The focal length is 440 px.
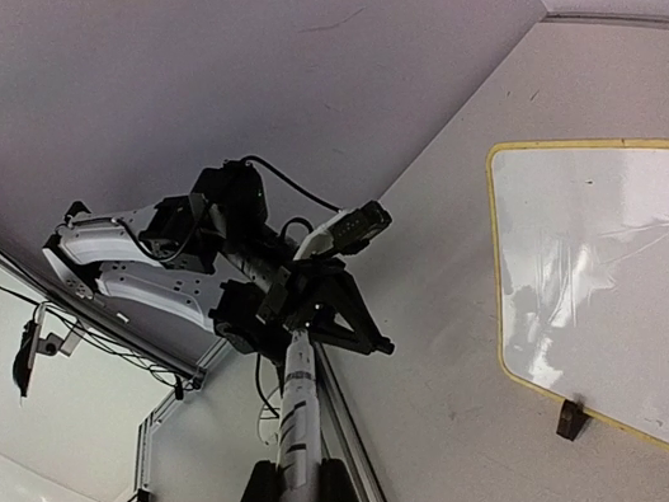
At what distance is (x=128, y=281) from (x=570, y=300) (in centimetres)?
54.9

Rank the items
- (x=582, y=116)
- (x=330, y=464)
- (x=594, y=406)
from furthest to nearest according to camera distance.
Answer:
(x=582, y=116)
(x=594, y=406)
(x=330, y=464)

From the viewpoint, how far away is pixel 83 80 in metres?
0.586

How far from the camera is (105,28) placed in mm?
562

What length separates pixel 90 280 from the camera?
0.572 meters

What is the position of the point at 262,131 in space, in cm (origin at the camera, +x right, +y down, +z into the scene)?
(-12.0, -20.1, 71.0)

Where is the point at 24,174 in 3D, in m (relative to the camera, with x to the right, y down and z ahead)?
(-0.531, -0.135, 0.615)

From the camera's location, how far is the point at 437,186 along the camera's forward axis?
26.87 inches

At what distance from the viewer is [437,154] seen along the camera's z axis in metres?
0.732

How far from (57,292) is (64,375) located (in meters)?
0.625

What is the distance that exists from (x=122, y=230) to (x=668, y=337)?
546mm

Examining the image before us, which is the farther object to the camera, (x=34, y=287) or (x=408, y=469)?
(x=34, y=287)

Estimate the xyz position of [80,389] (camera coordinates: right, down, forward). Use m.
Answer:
(-0.808, 0.446, 1.188)

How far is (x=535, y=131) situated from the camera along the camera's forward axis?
0.576 m

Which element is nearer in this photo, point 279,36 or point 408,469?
point 408,469

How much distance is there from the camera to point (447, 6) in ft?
2.284

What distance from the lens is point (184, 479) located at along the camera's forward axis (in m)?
0.697

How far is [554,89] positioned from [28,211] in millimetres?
902

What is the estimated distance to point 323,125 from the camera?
73.4 centimetres

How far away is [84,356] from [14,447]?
650 millimetres

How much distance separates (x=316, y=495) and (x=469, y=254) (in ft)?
1.626

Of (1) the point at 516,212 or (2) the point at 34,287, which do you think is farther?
(2) the point at 34,287

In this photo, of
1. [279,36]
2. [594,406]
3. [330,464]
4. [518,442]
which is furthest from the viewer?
[279,36]
